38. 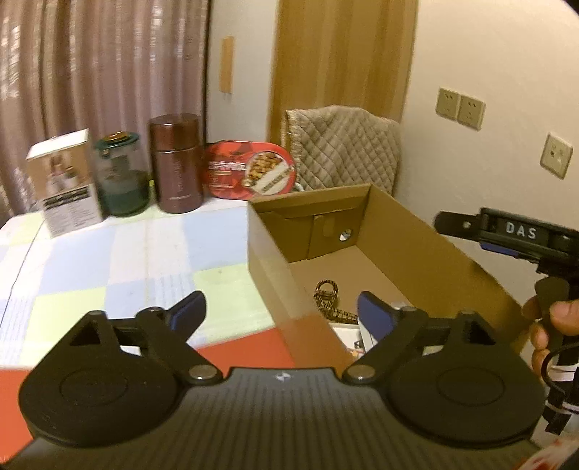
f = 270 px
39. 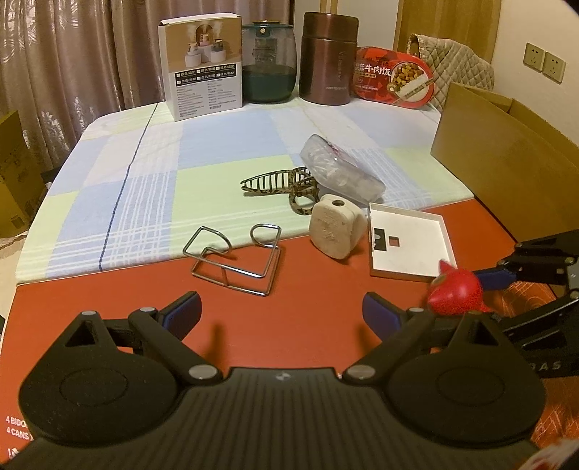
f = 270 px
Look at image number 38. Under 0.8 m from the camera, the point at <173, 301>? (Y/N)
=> Y
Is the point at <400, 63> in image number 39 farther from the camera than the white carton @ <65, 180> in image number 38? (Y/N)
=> Y
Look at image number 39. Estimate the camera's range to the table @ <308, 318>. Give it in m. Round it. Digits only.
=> 0.19
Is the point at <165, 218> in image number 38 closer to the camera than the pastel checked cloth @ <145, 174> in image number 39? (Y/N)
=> N
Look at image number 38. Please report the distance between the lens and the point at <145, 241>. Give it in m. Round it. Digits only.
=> 0.46
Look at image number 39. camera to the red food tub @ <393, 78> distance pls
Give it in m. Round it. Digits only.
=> 0.50
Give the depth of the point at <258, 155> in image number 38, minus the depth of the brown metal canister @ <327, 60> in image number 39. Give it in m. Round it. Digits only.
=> 0.13
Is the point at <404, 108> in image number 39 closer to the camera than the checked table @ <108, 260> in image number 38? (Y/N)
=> N
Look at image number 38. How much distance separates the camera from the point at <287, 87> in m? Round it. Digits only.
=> 0.62
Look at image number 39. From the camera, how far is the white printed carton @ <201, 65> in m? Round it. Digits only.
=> 0.38
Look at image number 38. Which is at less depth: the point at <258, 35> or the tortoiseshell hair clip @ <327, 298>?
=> tortoiseshell hair clip @ <327, 298>
